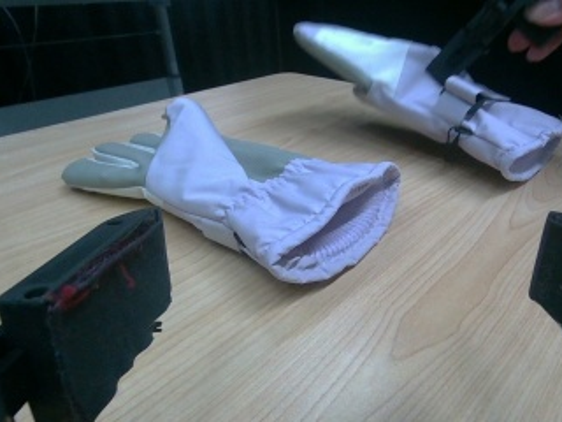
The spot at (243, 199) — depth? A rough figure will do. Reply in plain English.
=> Roughly 0.21 m.
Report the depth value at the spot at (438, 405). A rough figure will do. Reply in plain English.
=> The camera is 0.13 m from the spot at (438, 405).
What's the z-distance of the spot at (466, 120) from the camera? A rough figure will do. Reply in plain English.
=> About 0.27 m from the camera.
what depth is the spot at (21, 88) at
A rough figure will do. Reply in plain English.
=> 1.43 m.
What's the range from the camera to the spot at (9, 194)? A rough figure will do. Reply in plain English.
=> Its depth is about 0.31 m.
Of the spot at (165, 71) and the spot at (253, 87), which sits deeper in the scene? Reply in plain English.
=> It would be the spot at (165, 71).
